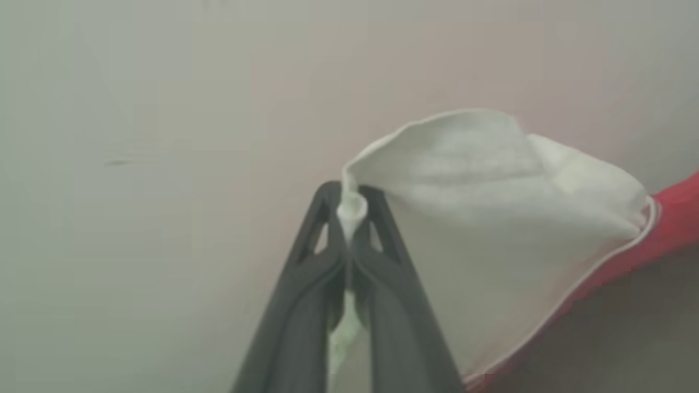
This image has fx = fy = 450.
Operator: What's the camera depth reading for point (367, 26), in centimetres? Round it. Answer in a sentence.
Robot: In this image, the depth of point (367, 26) is roughly 34 centimetres.
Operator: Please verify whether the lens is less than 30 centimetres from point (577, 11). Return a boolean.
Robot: false
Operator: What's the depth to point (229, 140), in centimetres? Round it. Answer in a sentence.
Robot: The photo places point (229, 140) at a depth of 35 centimetres.
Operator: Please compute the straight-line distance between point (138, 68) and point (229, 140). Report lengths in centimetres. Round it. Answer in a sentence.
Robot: Between point (138, 68) and point (229, 140), the distance is 8 centimetres.
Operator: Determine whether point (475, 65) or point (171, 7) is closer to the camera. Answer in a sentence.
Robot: Looking at point (475, 65) and point (171, 7), the camera sits closer to point (171, 7).
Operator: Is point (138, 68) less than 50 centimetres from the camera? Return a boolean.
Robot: true
